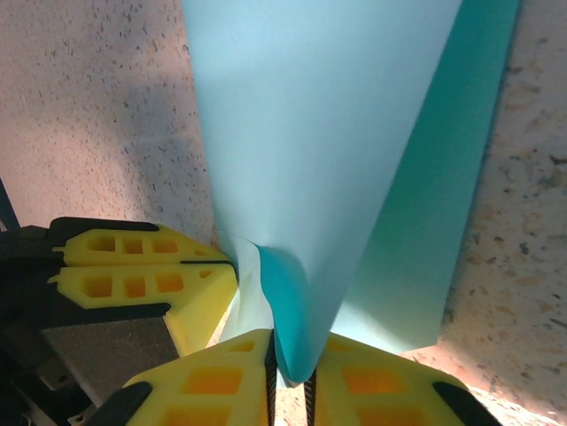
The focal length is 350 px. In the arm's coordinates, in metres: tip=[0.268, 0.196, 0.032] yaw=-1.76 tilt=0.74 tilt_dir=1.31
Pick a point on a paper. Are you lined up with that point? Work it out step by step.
Paper: pixel (312, 88)
Going straight down, the gripper lands at: (340, 304)
Error right in the image ≈ -0.013 m
Error up in the image ≈ 0.063 m
Image right, in the arm's axes = (cos(yaw), sin(yaw)) = (cos(-1.76), sin(-1.76)) = (-0.188, -0.982)
Image up, in the arm's axes = (-sin(yaw), cos(yaw)) = (0.982, -0.188)
Move = error right * image right + error up * image up = -0.013 * (-0.188, -0.982) + 0.063 * (0.982, -0.188) = (0.064, 0.001) m
Target = tip + move = (0.268, 0.196) + (0.064, 0.001) = (0.332, 0.197) m
Length of the move = sqrt(0.064^2 + 0.001^2) = 0.064 m
Lined up (within 0.02 m)? 0.064 >= 0.02, so no
